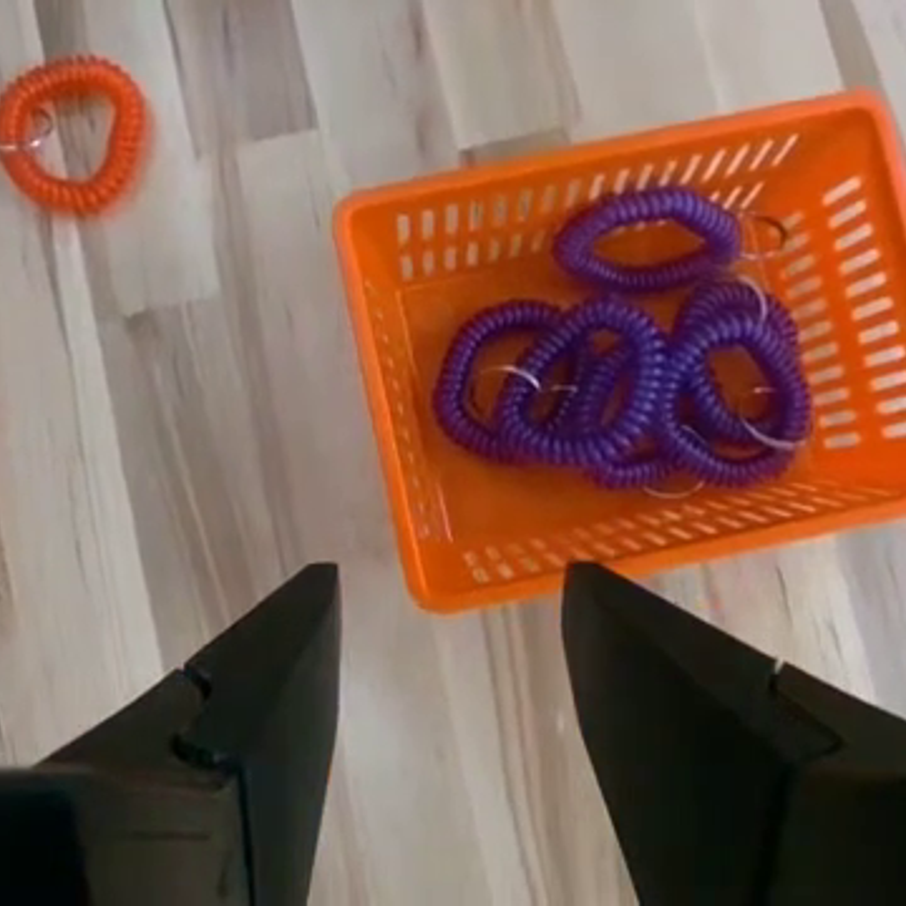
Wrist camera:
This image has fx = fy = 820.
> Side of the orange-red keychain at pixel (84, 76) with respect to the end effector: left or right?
Left.
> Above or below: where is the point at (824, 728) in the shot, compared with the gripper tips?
Below.
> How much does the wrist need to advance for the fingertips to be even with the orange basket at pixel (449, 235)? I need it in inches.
~6.1 in.
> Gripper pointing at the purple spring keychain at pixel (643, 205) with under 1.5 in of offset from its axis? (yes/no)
No.
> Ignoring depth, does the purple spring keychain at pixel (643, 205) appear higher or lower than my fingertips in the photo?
Higher.
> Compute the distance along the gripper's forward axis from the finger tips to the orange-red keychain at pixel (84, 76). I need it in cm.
~20.7 cm.
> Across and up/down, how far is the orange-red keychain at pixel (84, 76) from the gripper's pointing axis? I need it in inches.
4.5 in to the left; 3.1 in up.
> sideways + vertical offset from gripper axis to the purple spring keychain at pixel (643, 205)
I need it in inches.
2.4 in to the right; 1.6 in up.
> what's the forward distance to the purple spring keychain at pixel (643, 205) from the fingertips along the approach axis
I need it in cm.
~14.6 cm.
